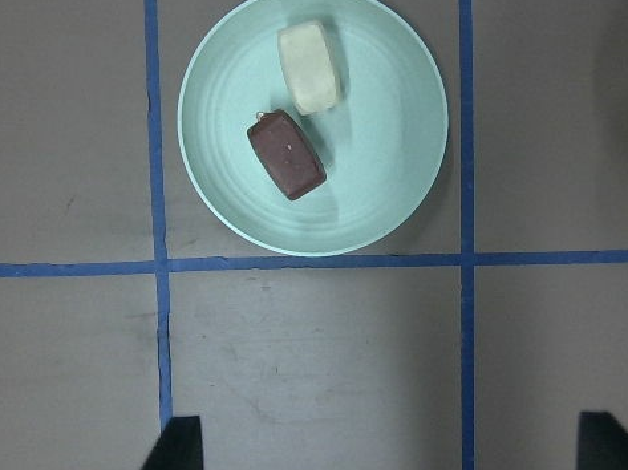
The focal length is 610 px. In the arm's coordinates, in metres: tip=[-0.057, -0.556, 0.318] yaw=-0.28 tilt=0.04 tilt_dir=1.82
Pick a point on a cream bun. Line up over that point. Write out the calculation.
Cream bun: pixel (310, 68)
Spot straight below the gripper: (362, 251)
Offset right in the picture: about -0.037 m
Offset up in the picture: about 0.136 m
Picture right, in the arm's axes = (cos(yaw), sin(yaw)) = (cos(-0.28), sin(-0.28)) = (0.961, -0.276)
Picture up, in the arm's axes = (-sin(yaw), cos(yaw)) = (0.276, 0.961)
Move = offset right * picture right + offset up * picture up = -0.037 * (0.961, -0.276) + 0.136 * (0.276, 0.961) = (0.002, 0.141) m
Goal = tip + move = (-0.057, -0.556) + (0.002, 0.141) = (-0.055, -0.415) m
Length of the move = sqrt(0.002^2 + 0.141^2) = 0.141 m
Lined up before moving (within 0.02 m)? 0.141 >= 0.02, so no
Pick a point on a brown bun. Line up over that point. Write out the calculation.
Brown bun: pixel (286, 153)
Spot straight below the gripper: (362, 251)
Offset right in the picture: about -0.054 m
Offset up in the picture: about 0.077 m
Picture right, in the arm's axes = (cos(yaw), sin(yaw)) = (cos(-0.28), sin(-0.28)) = (0.961, -0.276)
Picture up, in the arm's axes = (-sin(yaw), cos(yaw)) = (0.276, 0.961)
Move = offset right * picture right + offset up * picture up = -0.054 * (0.961, -0.276) + 0.077 * (0.276, 0.961) = (-0.031, 0.089) m
Goal = tip + move = (-0.057, -0.556) + (-0.031, 0.089) = (-0.088, -0.467) m
Length of the move = sqrt((-0.031)^2 + 0.089^2) = 0.094 m
Lined up before moving (within 0.02 m)? 0.094 >= 0.02, so no
